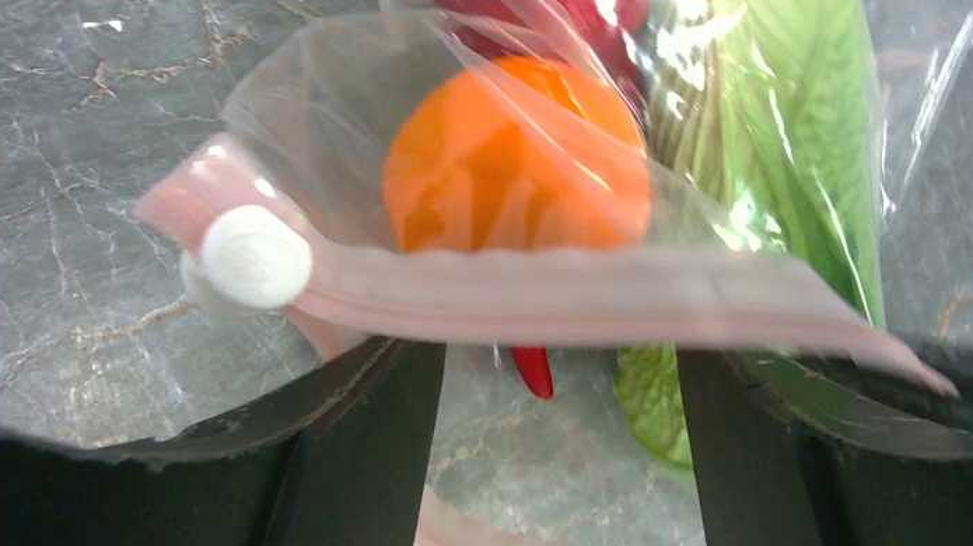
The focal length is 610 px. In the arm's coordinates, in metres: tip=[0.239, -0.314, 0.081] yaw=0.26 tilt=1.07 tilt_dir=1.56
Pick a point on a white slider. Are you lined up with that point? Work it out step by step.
White slider: pixel (255, 256)
Going straight down, the gripper lands at: (473, 313)
Gap right in the picture ≈ -0.067 m
Gap up in the picture ≈ 0.009 m
Picture right, in the arm's axes = (cos(yaw), sin(yaw)) = (cos(0.26), sin(0.26)) = (0.966, 0.257)
Picture up, in the arm's axes = (-sin(yaw), cos(yaw)) = (-0.257, 0.966)
Move = gap right × picture right + gap up × picture up = -0.067 × (0.966, 0.257) + 0.009 × (-0.257, 0.966) = (-0.067, -0.009) m
Target = tip + move = (0.239, -0.314) + (-0.067, -0.009) = (0.172, -0.323) m
Distance to move = √((-0.067)² + (-0.009)²) = 0.068 m
Lined up (within 0.02 m)? 0.068 ≥ 0.02, so no
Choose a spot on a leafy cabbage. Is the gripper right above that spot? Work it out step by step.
Leafy cabbage: pixel (790, 109)
Going straight down, the gripper lands at: (473, 313)
Gap right in the picture ≈ 0.091 m
Gap up in the picture ≈ 0.068 m
Picture right, in the arm's axes = (cos(yaw), sin(yaw)) = (cos(0.26), sin(0.26)) = (0.966, 0.257)
Picture up, in the arm's axes = (-sin(yaw), cos(yaw)) = (-0.257, 0.966)
Move = gap right × picture right + gap up × picture up = 0.091 × (0.966, 0.257) + 0.068 × (-0.257, 0.966) = (0.070, 0.089) m
Target = tip + move = (0.239, -0.314) + (0.070, 0.089) = (0.309, -0.225) m
Distance to move = √(0.070² + 0.089²) = 0.113 m
Lined up (within 0.02 m)? 0.113 ≥ 0.02, so no
